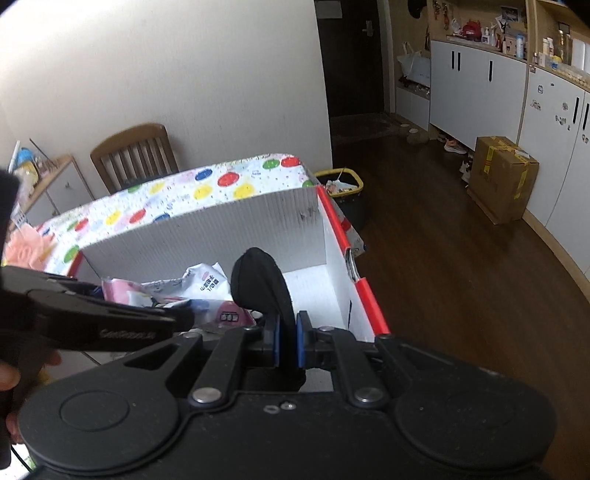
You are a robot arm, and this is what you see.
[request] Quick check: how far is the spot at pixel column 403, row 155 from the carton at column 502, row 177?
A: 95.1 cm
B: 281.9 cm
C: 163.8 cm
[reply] A: 95.1 cm
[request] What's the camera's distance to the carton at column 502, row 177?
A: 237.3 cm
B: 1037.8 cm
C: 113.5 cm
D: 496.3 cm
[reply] C: 113.5 cm
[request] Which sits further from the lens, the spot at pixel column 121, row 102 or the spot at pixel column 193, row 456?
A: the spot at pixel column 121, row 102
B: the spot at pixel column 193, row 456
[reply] A: the spot at pixel column 121, row 102
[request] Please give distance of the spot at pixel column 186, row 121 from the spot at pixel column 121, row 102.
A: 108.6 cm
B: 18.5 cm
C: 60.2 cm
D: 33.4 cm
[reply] D: 33.4 cm
